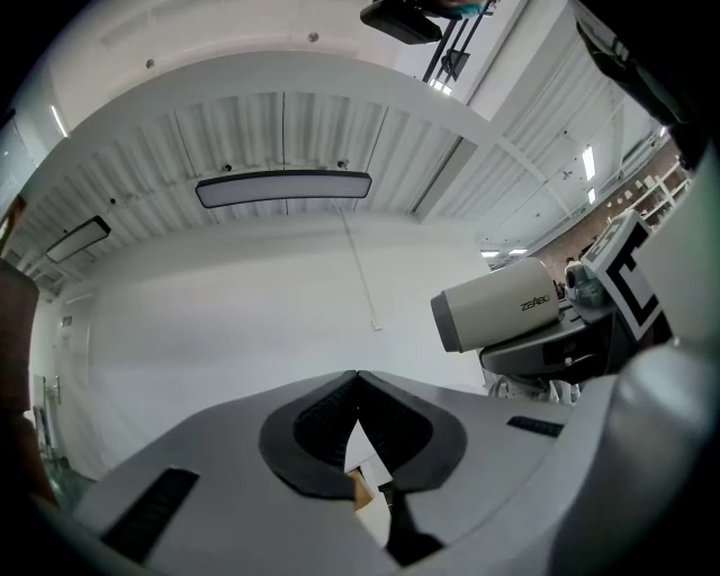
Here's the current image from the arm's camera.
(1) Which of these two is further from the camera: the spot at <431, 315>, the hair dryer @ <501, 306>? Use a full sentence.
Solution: Between the spot at <431, 315> and the hair dryer @ <501, 306>, the more distant from the lens is the spot at <431, 315>.
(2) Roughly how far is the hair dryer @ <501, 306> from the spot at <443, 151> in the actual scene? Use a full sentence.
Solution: The spot at <443, 151> lies at a distance from the hair dryer @ <501, 306> of about 1.98 metres.
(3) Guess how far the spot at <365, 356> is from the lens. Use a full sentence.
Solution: Judging by eye, the spot at <365, 356> is 1.18 metres from the camera.
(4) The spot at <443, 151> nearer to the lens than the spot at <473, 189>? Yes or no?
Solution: Yes.
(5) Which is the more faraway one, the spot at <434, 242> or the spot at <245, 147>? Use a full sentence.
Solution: Between the spot at <434, 242> and the spot at <245, 147>, the greater distance from the camera belongs to the spot at <434, 242>.
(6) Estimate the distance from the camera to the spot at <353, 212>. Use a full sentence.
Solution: The distance from the camera to the spot at <353, 212> is 1.78 metres.
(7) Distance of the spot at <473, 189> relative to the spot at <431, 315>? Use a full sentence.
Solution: In the real scene, the spot at <431, 315> and the spot at <473, 189> are separated by 1.79 metres, point to point.
